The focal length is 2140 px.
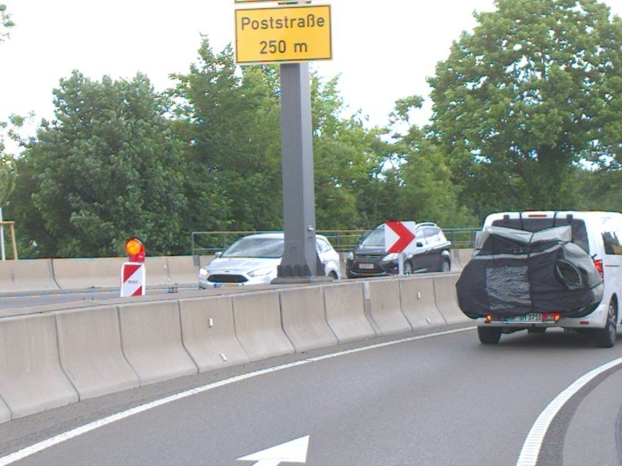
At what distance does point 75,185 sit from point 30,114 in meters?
4.71

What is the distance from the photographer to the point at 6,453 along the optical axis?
14916 millimetres

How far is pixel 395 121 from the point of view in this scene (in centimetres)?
7329

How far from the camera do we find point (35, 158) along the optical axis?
214 ft

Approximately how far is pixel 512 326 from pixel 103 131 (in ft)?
121

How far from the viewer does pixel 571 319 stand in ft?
90.1

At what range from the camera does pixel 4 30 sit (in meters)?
51.4

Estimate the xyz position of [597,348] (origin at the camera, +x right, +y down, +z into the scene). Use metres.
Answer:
(3.91, 1.57, 29.37)

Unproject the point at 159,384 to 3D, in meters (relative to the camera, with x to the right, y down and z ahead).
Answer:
(-1.51, 1.50, 21.29)

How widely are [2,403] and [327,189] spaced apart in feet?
173

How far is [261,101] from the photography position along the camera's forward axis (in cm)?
6511

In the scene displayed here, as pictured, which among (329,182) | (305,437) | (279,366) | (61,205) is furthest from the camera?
(329,182)

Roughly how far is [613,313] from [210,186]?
36.6 meters

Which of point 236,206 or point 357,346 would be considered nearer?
point 357,346

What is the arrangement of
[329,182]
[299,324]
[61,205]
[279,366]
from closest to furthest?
1. [279,366]
2. [299,324]
3. [61,205]
4. [329,182]

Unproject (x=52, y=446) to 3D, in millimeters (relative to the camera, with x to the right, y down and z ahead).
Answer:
(-1875, 1541, 15405)

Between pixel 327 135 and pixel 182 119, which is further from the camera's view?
pixel 327 135

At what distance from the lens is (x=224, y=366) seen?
76.7 feet

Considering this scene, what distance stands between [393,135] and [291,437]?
62691mm

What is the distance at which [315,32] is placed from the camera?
29.9 m

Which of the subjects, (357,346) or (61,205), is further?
(61,205)

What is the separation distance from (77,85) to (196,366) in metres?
43.6

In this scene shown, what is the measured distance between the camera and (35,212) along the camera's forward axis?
6682cm
